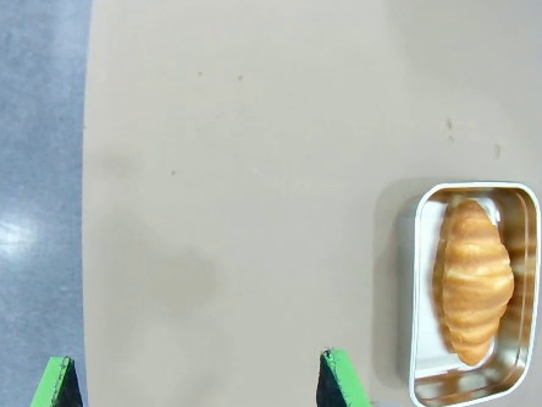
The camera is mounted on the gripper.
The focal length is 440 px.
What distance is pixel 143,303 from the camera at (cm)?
35.0 cm.

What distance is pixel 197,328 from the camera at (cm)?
35.6 cm.

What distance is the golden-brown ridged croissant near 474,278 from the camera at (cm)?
34.0 cm.

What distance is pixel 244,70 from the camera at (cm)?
35.9 cm.

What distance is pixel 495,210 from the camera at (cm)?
37.8 cm.

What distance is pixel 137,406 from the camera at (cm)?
35.0 cm.

